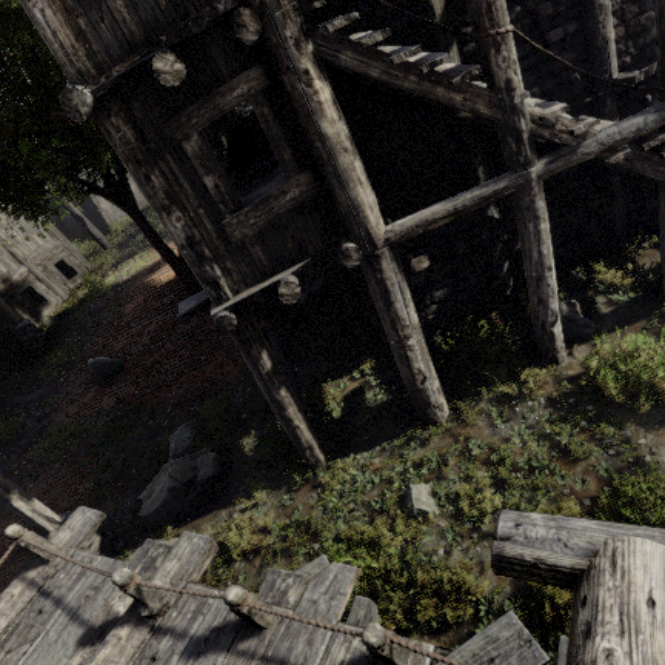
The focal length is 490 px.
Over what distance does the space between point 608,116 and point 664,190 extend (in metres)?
2.14

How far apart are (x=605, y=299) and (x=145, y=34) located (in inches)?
323

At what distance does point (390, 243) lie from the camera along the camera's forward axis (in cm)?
705

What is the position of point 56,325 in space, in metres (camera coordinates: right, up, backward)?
(-11.11, 0.07, -21.56)

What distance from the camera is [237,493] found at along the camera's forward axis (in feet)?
30.5

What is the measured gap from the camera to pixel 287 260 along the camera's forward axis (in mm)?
7195

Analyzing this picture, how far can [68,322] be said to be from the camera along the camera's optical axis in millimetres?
21502

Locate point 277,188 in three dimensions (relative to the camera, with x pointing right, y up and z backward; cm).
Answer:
(-66, 180, -674)

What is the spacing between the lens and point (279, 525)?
819cm

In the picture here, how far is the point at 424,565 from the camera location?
21.6 feet

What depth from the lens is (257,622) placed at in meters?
4.68

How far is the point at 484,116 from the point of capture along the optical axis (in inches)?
257

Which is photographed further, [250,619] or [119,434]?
[119,434]

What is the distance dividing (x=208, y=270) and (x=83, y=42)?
8.68 feet

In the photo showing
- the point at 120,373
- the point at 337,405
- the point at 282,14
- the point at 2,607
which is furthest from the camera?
the point at 120,373

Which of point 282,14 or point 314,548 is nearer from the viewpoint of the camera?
point 282,14

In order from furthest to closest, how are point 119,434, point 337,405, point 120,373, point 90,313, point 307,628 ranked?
point 90,313 → point 120,373 → point 119,434 → point 337,405 → point 307,628

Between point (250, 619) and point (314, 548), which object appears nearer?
point (250, 619)

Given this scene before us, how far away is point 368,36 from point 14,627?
27.6ft

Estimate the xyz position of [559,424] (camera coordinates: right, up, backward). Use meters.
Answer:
(3.59, -1.46, -7.31)

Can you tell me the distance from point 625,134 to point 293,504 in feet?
25.1

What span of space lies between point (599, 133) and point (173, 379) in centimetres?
1159

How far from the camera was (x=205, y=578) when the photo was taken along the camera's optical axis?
26.9 feet
